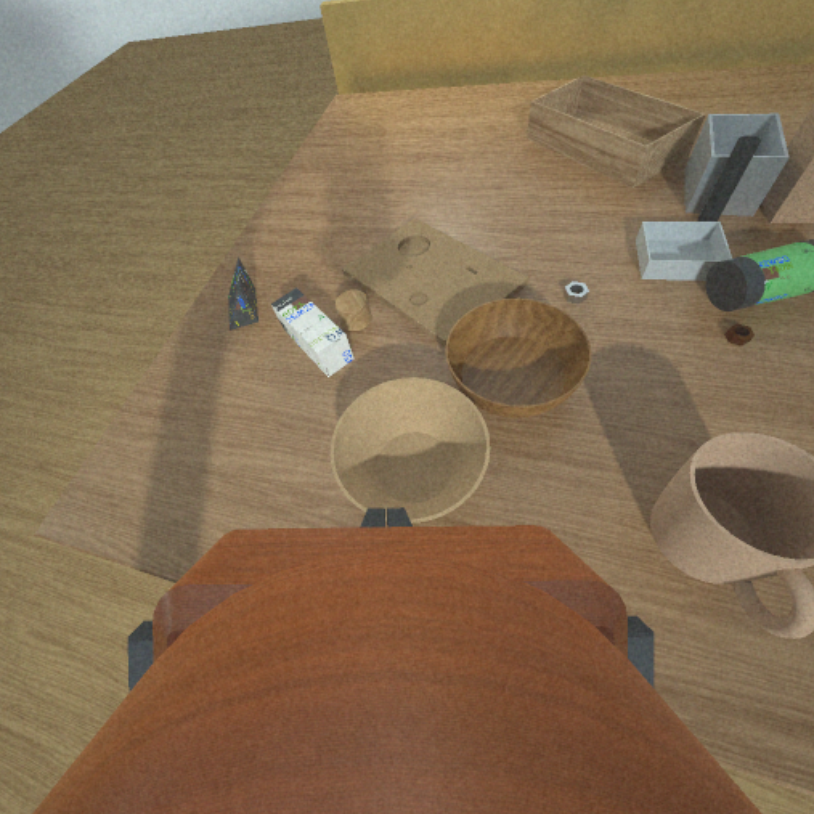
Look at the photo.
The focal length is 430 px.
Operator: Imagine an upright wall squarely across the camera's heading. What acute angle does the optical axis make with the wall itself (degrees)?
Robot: 32
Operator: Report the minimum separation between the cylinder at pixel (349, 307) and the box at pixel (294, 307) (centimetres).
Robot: 1.7
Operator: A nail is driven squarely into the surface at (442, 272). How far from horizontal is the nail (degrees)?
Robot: 90
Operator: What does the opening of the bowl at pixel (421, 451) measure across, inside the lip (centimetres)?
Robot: 11.2
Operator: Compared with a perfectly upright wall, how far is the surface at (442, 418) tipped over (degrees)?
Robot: 34
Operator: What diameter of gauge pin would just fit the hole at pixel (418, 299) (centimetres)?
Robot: 1.9
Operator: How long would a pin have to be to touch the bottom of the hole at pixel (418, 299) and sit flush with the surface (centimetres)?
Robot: 0.4
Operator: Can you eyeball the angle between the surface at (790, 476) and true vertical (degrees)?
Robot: 1
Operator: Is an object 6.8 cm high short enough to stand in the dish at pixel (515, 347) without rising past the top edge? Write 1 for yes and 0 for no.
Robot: 0
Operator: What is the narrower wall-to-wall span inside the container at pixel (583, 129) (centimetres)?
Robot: 8.7
